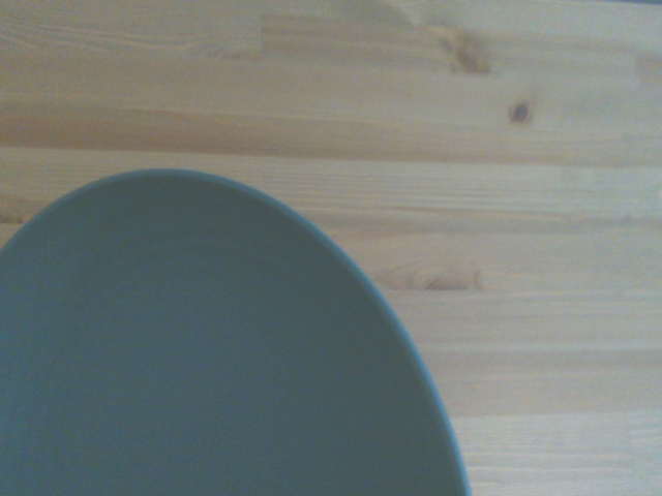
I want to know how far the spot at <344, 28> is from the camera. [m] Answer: Its depth is about 0.533 m.
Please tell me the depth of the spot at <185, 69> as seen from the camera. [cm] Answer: Somewhere near 49.2 cm.
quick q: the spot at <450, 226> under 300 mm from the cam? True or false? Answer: False
